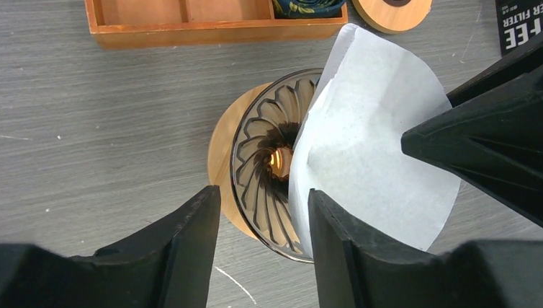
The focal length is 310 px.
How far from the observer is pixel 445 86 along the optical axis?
1.465 feet

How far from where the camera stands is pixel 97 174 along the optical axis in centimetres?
31.5

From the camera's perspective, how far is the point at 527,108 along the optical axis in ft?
0.354

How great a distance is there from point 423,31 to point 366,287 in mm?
461

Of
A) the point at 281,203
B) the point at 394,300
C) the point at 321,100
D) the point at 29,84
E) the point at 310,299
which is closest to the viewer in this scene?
the point at 394,300

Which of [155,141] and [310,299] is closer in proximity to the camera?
[155,141]

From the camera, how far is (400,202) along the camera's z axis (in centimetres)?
16.7

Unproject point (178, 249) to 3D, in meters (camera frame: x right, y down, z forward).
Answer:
(-0.024, 0.025, 0.081)

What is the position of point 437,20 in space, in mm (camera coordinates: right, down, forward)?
(235, -188, 442)

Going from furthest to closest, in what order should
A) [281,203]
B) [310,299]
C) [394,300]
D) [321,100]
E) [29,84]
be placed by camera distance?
1. [310,299]
2. [29,84]
3. [281,203]
4. [321,100]
5. [394,300]

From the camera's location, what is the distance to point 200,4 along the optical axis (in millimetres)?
342

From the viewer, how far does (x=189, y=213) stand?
104 millimetres

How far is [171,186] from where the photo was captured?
336 millimetres

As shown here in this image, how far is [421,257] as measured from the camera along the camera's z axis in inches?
2.66

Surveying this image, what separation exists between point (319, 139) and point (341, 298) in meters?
0.083

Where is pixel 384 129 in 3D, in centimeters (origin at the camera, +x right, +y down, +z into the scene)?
(5.8, -1.3, 16.1)

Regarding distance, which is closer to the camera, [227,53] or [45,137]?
[45,137]

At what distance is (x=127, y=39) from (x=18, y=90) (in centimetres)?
11.7

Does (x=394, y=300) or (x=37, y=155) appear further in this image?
(x=37, y=155)

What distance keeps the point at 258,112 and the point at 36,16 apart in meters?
0.282

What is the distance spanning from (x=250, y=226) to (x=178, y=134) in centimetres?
20.5

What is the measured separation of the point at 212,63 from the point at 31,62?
0.576ft

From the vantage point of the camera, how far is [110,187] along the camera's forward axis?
1.045 ft
